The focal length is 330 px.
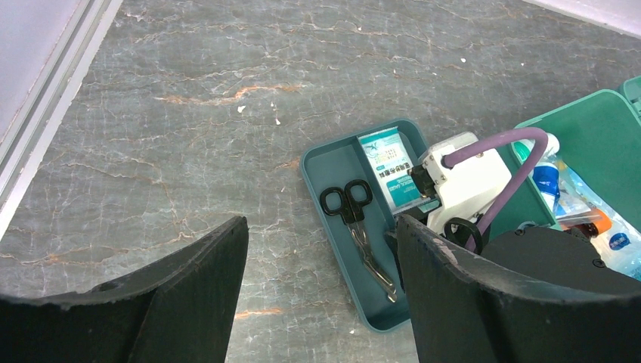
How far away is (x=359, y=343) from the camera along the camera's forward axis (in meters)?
0.351

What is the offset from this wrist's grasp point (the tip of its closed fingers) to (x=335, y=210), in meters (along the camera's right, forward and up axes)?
(0.014, 0.233, -0.014)

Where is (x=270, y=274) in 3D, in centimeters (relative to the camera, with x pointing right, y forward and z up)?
(-6.0, 35.6, -10.0)

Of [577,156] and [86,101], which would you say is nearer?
[86,101]

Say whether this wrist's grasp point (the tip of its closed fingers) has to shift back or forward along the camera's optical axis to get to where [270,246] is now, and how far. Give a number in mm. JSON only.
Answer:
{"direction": "forward", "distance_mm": 214}

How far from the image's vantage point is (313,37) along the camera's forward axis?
0.443 m

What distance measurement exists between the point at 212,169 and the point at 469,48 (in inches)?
15.81

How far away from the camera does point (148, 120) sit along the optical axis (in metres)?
0.378

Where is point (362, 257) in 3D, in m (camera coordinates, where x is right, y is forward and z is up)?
(0.042, 0.373, -0.085)

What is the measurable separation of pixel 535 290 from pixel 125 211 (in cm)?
38.3

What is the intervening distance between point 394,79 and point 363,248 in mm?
232

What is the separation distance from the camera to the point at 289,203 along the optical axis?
0.379 meters

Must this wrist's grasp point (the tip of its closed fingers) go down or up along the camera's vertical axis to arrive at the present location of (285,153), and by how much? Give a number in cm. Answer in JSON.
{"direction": "up", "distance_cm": 5.4}

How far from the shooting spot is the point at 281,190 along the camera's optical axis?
381mm

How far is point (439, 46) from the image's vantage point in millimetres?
472

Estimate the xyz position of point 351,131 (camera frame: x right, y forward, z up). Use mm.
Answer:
(33, 415, 65)

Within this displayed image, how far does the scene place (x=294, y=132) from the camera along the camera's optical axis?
402 millimetres

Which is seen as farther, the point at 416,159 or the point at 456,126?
the point at 456,126

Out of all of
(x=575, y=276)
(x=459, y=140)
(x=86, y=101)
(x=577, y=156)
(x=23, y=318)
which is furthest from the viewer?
(x=577, y=156)

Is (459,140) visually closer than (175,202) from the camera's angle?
Yes

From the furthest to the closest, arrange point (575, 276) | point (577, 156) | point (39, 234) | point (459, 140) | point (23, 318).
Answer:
1. point (577, 156)
2. point (39, 234)
3. point (459, 140)
4. point (575, 276)
5. point (23, 318)

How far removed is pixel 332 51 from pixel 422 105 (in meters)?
0.143

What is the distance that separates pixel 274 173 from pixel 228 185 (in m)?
0.053

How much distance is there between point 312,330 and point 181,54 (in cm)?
36.2

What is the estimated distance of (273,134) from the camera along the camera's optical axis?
39.7cm

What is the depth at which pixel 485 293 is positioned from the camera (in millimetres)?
67

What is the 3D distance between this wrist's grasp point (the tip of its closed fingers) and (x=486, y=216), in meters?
0.144
